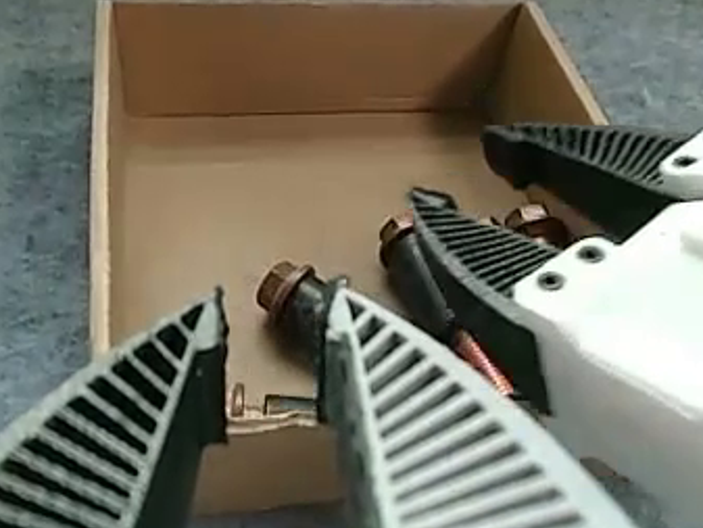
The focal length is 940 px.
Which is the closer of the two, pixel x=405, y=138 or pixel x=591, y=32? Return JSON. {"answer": "pixel x=405, y=138"}
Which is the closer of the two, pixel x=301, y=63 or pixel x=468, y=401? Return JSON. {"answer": "pixel x=468, y=401"}
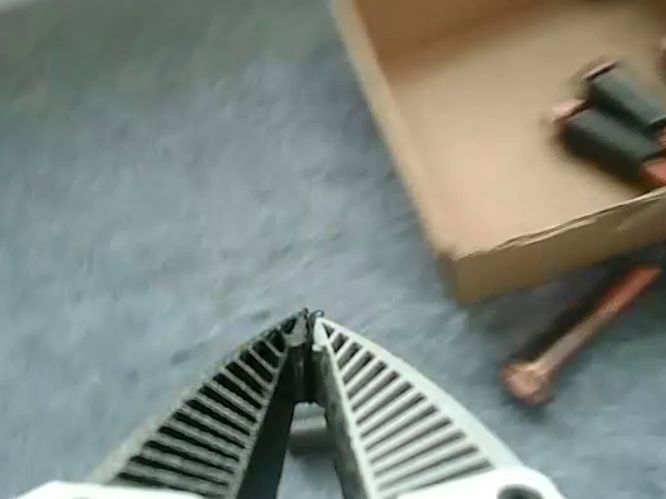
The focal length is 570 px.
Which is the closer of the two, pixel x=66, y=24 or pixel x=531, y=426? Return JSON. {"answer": "pixel x=531, y=426"}
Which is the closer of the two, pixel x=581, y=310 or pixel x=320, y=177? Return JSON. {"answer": "pixel x=581, y=310"}
